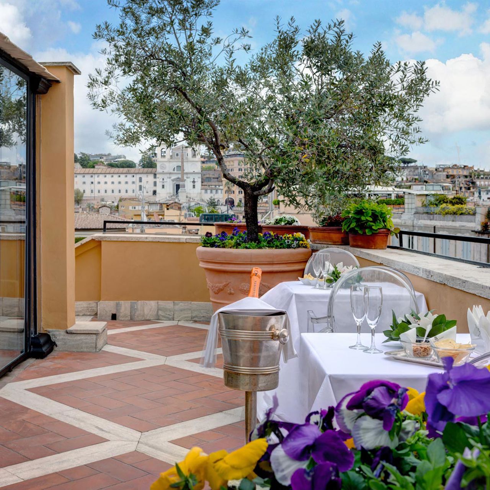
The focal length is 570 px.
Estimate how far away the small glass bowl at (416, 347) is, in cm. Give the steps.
Edge pixels: (402, 347), (431, 347)
Actual span ≈ 9.6 cm
Span in the image = 431 - 402 = 29 px
Distance = focal length × actual span / span in the image = 570 × 9.6 / 29 = 188.7 cm
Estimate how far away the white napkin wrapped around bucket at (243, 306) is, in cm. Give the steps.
Edge pixels: (203, 351), (296, 351)
Actual span ≈ 35.0 cm
Span in the image = 296 - 203 = 93 px
Distance = focal length × actual span / span in the image = 570 × 35.0 / 93 = 214.5 cm
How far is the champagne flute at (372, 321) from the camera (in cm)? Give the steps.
Edge pixels: (373, 285), (373, 353)
Actual span ≈ 24.1 cm
Span in the image = 353 - 285 = 68 px
Distance = focal length × actual span / span in the image = 570 × 24.1 / 68 = 202.0 cm
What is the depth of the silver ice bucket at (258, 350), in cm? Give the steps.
Edge pixels: (254, 310), (254, 392)
Actual span ≈ 24.0 cm
Span in the image = 392 - 310 = 82 px
Distance = focal length × actual span / span in the image = 570 × 24.0 / 82 = 166.8 cm
